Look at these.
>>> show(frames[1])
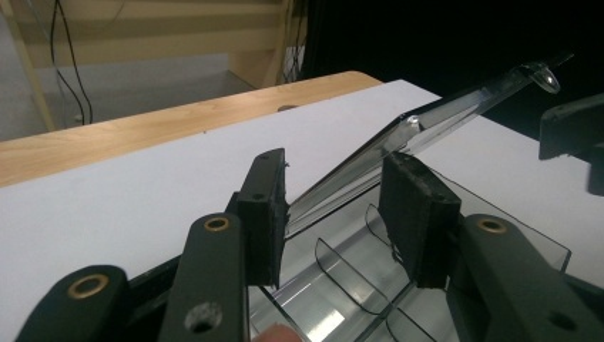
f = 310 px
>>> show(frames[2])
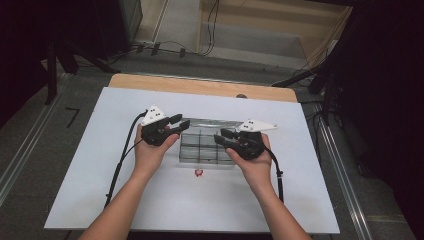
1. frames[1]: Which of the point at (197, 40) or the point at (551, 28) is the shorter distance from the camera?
the point at (551, 28)
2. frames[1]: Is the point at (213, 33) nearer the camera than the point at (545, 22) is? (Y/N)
N
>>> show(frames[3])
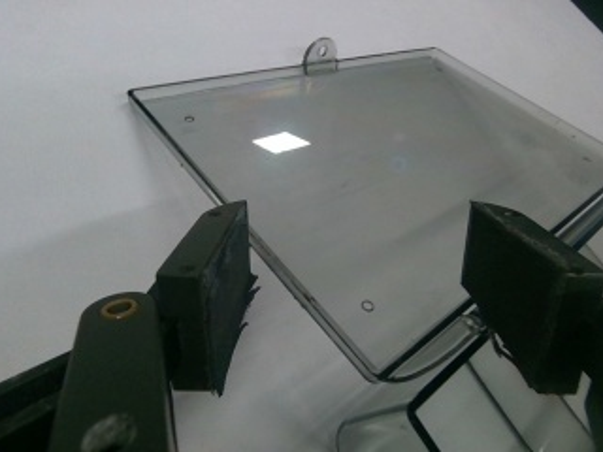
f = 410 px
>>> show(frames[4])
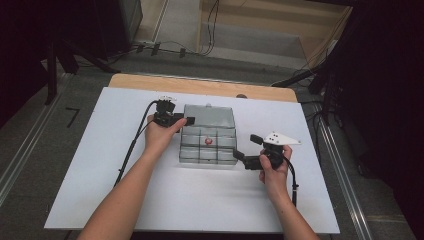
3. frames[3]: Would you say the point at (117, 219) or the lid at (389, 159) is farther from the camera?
the lid at (389, 159)
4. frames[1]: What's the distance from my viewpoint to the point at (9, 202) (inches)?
8.7 inches
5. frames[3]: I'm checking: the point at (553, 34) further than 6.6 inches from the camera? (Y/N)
Y
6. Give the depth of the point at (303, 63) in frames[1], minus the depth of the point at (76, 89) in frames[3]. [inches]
54.8 inches
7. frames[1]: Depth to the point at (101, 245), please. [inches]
8.1 inches
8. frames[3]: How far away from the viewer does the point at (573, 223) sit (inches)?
5.4 inches
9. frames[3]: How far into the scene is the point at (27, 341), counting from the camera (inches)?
4.0 inches
